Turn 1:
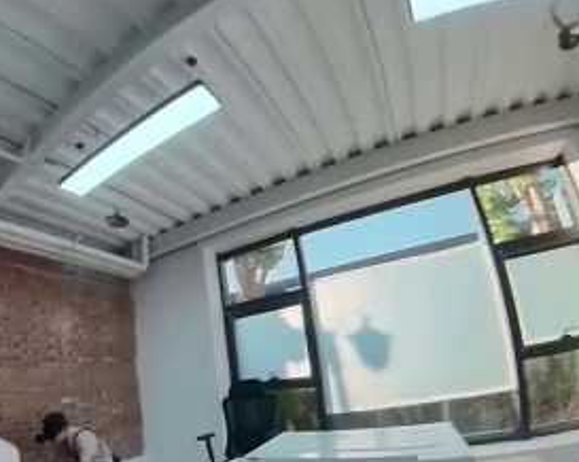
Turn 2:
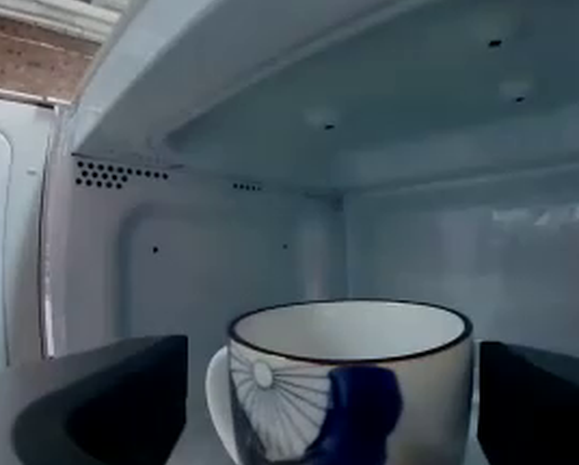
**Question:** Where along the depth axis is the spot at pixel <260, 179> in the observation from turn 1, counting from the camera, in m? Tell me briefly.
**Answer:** 3.25 metres, roughly.

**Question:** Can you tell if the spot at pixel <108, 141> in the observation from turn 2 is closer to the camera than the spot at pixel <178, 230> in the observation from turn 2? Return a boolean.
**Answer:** True

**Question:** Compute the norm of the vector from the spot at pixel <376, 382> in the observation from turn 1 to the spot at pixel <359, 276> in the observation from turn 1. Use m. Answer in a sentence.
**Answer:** The distance is about 1.02 metres.

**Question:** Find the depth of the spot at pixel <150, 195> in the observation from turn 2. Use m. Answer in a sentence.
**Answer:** I'd say 0.22 metres.

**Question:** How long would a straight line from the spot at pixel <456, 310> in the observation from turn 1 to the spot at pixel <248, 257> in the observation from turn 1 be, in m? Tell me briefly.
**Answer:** ~2.22 metres

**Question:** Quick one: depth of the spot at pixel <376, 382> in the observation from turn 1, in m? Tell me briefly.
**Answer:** Depth: 2.77 metres.

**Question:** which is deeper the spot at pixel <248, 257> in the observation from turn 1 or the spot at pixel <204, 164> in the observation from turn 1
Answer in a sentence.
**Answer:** That's the spot at pixel <248, 257> in the observation from turn 1.

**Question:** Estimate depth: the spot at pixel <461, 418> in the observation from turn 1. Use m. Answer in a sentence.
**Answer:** It's about 2.42 metres away.

